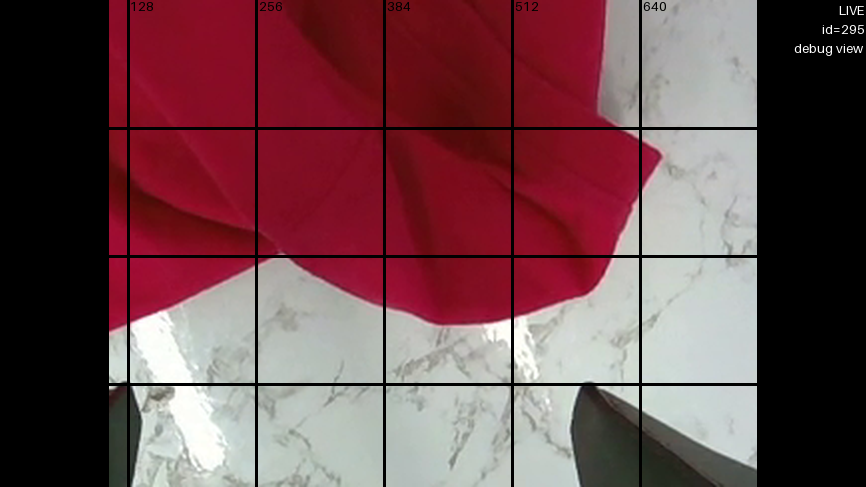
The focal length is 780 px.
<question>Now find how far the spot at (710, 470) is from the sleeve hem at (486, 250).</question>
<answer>around 111mm</answer>
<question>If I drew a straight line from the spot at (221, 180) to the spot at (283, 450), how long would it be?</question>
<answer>around 100mm</answer>
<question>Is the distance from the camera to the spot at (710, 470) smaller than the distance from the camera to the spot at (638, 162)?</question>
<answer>yes</answer>
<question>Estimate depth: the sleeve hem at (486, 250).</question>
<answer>around 208mm</answer>
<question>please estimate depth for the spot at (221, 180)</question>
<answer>around 194mm</answer>
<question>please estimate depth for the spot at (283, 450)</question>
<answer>around 249mm</answer>
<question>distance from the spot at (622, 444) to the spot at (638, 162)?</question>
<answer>around 92mm</answer>
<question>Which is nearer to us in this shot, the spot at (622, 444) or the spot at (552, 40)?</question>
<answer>the spot at (622, 444)</answer>
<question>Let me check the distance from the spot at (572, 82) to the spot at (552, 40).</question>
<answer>around 12mm</answer>
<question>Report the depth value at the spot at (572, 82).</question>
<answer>around 203mm</answer>
